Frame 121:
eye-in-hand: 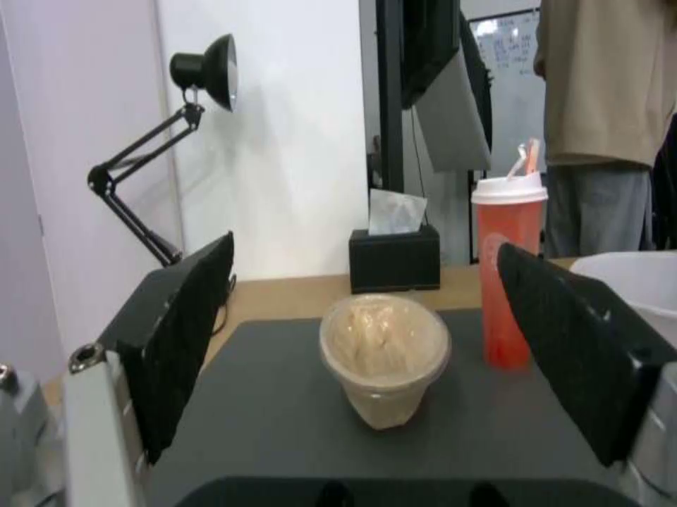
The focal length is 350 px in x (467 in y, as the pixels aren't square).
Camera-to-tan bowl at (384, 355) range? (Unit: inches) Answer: Roughly 18.1 inches.
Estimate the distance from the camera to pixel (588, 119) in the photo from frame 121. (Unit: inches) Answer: Roughly 43.0 inches.
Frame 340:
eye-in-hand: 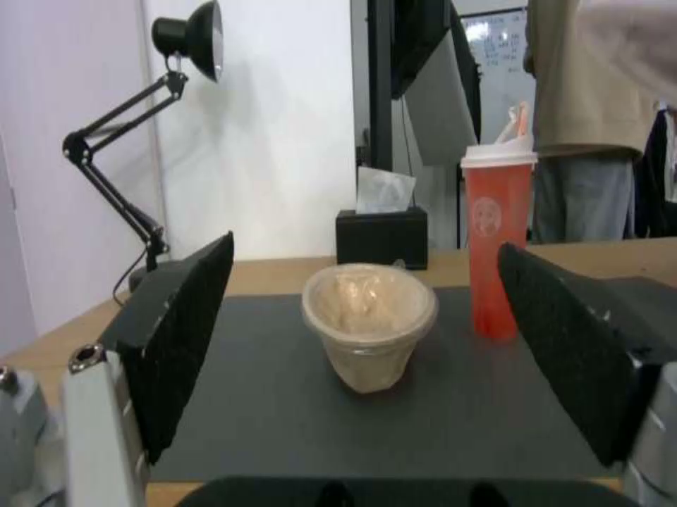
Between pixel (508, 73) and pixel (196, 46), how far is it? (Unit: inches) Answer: Roughly 109.4 inches.
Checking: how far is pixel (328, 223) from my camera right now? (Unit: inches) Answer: Roughly 35.9 inches.
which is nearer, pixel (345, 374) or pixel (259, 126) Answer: Pixel (345, 374).
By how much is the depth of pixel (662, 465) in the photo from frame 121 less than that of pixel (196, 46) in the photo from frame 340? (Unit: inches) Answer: 25.0 inches.
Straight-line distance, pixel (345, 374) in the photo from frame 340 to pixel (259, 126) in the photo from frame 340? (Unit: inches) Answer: Roughly 26.6 inches.
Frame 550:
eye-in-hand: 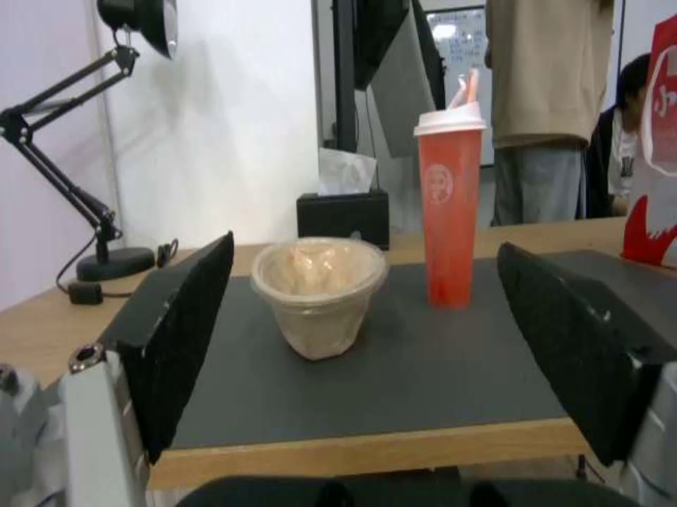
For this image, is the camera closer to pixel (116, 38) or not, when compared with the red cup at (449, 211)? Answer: No.
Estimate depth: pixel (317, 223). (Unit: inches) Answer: Roughly 28.9 inches.
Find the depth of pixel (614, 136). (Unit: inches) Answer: Roughly 76.6 inches.
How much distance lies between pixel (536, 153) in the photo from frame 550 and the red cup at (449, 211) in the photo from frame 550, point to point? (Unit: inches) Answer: Roughly 39.1 inches.
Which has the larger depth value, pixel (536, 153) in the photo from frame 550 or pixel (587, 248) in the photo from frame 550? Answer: Pixel (536, 153) in the photo from frame 550.
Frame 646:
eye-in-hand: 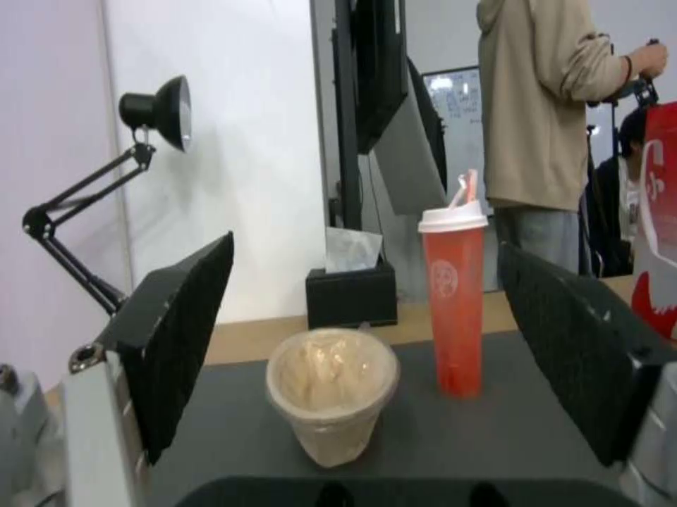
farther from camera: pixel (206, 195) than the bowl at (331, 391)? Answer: Yes.
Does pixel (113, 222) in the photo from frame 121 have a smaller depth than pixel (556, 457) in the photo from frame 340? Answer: No.
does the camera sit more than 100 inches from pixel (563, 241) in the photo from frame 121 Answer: No.
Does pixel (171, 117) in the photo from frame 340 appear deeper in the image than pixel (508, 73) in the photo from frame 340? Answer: No.
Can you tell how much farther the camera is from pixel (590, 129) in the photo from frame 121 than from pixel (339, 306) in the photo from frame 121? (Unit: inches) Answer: Roughly 23.8 inches.
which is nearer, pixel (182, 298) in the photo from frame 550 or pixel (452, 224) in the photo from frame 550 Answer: Pixel (182, 298) in the photo from frame 550.
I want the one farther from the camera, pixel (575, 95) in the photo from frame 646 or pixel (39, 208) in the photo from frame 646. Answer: Pixel (575, 95) in the photo from frame 646.
